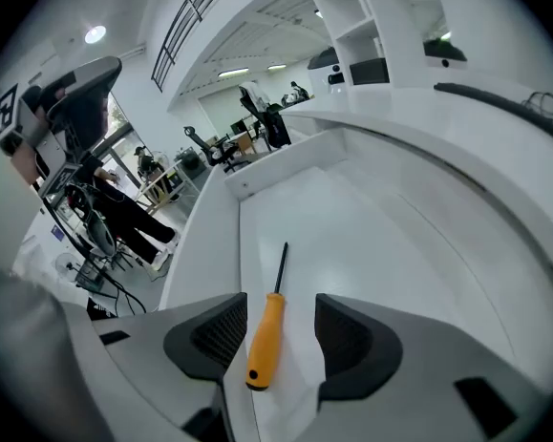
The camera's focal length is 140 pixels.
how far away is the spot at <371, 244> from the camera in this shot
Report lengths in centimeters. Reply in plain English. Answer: Looking through the camera, the spot at <371, 244> is about 15.0cm away.
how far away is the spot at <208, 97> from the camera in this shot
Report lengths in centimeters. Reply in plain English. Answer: Looking through the camera, the spot at <208, 97> is about 386.8cm away.
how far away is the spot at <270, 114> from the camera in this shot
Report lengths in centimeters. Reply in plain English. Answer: Looking through the camera, the spot at <270, 114> is about 140.5cm away.
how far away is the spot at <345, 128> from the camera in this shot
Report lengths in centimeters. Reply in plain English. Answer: Looking through the camera, the spot at <345, 128> is about 24.3cm away.
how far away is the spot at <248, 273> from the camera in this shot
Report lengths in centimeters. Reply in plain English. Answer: Looking through the camera, the spot at <248, 273> is about 19.4cm away.
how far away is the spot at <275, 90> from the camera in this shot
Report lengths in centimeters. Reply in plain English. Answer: Looking through the camera, the spot at <275, 90> is about 430.4cm away.
